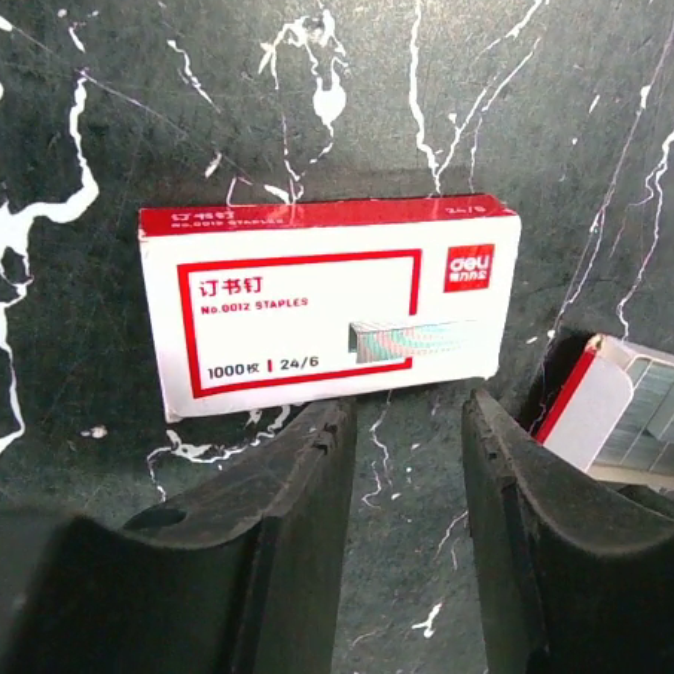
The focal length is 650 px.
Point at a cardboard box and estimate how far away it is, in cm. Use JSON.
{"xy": [319, 301], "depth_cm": 11.7}
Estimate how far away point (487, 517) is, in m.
0.10
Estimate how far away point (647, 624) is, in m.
0.04
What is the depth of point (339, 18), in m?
0.11
